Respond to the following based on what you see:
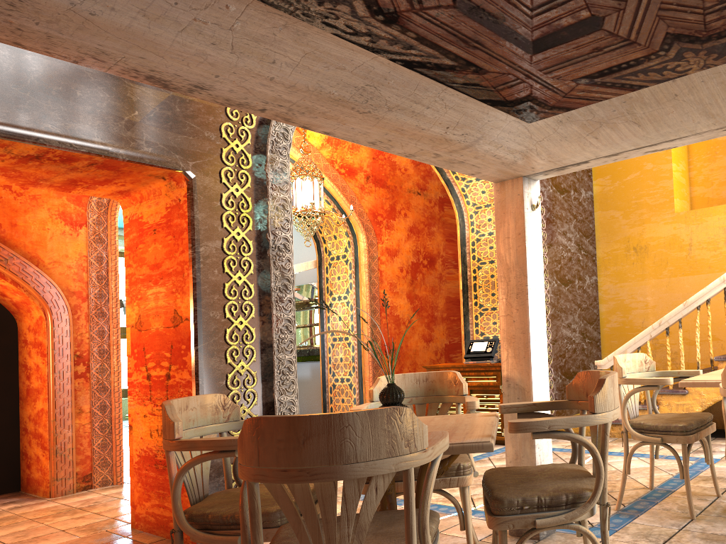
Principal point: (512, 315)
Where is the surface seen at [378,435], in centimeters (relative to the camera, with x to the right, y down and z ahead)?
(-42, 39, 197)

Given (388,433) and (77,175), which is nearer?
(388,433)

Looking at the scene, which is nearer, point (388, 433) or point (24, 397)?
point (388, 433)

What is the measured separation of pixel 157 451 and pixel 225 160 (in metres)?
2.31

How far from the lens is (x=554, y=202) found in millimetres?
8657

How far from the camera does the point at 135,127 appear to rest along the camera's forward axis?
412cm

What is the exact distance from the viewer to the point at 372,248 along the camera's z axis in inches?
394

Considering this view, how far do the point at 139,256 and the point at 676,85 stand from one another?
4296 millimetres

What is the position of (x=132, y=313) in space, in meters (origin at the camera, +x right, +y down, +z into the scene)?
(-3.07, -0.01, 4.94)

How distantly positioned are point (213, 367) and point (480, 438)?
2.78 m

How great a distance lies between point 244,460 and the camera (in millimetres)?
2005

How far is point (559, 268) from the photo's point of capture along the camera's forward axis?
28.4 ft

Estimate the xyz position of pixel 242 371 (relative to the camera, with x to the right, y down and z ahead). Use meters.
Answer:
(-2.03, 0.43, 4.63)

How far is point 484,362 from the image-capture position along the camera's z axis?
799 cm

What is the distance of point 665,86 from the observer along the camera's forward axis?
2.95 m

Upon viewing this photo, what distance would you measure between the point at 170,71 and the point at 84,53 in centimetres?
27

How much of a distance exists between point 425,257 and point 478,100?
322 inches

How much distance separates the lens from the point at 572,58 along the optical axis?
2.60 m

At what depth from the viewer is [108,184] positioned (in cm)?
457

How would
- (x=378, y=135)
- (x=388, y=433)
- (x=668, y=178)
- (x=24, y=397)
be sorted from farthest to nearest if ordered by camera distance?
(x=668, y=178)
(x=24, y=397)
(x=378, y=135)
(x=388, y=433)

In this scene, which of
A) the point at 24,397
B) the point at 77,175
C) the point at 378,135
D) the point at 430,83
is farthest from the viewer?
the point at 24,397

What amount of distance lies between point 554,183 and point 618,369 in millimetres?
4646

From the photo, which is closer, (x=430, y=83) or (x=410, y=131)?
(x=430, y=83)
